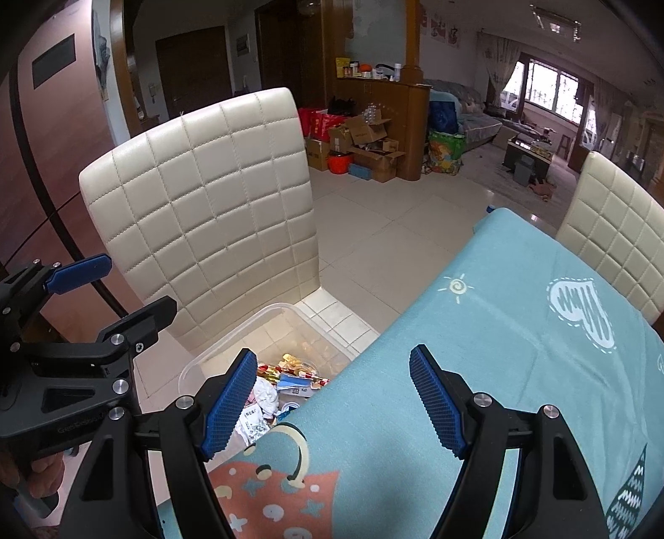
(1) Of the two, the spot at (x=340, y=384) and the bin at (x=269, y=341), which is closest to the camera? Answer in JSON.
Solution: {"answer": "spot at (x=340, y=384)"}
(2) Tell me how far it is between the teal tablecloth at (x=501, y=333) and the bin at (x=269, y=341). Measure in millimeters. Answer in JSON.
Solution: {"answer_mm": 416}
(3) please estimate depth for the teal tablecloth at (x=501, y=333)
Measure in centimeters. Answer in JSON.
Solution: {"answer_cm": 24.1}
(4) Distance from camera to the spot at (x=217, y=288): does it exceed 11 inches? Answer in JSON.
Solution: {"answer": true}
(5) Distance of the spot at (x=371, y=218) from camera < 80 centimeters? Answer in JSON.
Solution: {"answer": false}
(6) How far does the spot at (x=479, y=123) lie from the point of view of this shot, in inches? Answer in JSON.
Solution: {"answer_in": 111.3}
